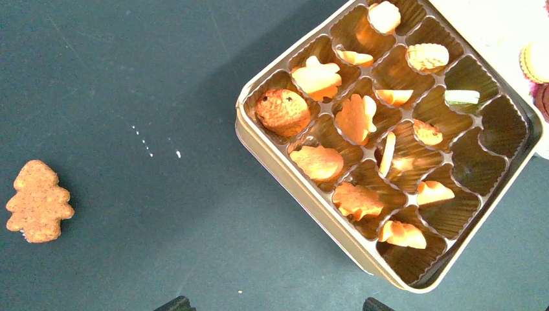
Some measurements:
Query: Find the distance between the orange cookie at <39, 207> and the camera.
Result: 7.5 inches.
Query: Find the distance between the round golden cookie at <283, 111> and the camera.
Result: 8.2 inches.
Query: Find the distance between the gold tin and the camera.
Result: 9.5 inches.
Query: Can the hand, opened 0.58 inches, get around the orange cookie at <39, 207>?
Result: No.
